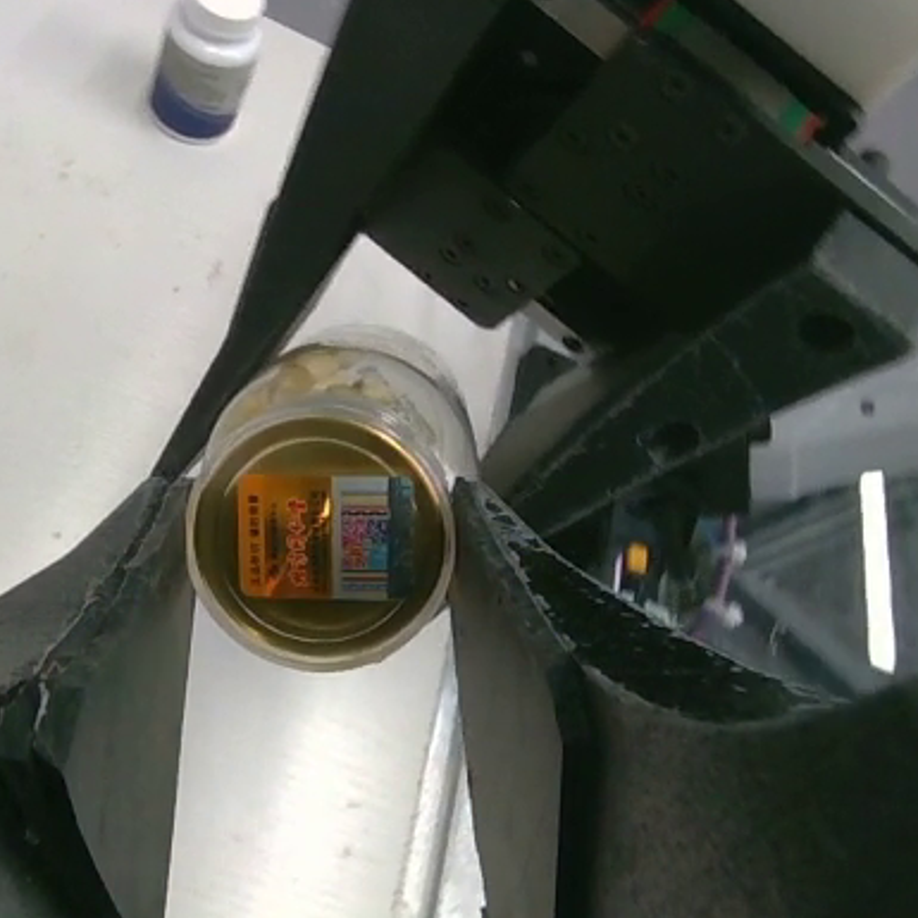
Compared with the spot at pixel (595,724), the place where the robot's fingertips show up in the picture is higher.
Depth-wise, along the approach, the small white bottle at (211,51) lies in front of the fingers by 13.7 in.
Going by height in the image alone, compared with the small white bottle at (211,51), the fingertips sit lower.
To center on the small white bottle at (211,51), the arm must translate left.
